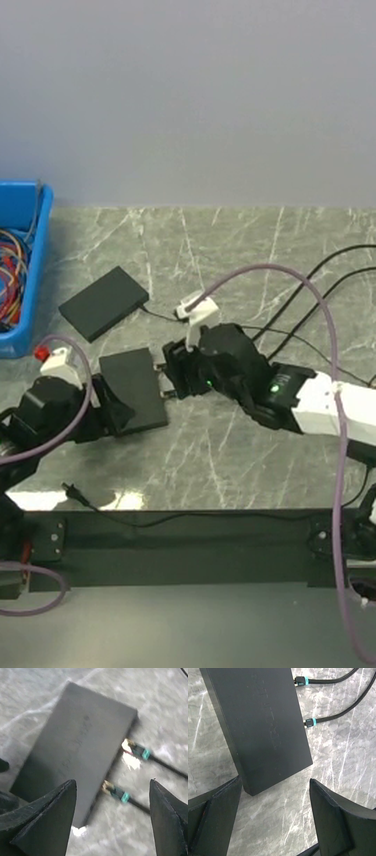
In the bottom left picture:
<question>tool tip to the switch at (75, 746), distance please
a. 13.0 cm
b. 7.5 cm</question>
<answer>a</answer>
